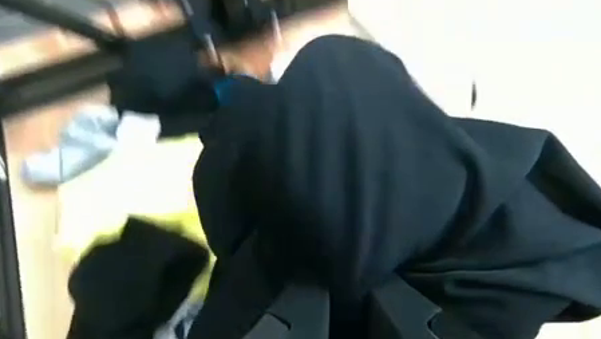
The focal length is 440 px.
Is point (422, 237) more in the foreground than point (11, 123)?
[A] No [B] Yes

[B]

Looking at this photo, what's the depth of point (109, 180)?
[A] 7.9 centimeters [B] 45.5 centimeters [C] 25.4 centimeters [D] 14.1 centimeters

[B]

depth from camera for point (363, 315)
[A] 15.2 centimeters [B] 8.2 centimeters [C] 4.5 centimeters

[B]

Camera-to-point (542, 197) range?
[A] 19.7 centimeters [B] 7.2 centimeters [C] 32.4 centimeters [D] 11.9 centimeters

[D]

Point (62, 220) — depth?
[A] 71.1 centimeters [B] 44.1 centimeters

[B]

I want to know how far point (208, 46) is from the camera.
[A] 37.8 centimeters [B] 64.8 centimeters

[B]

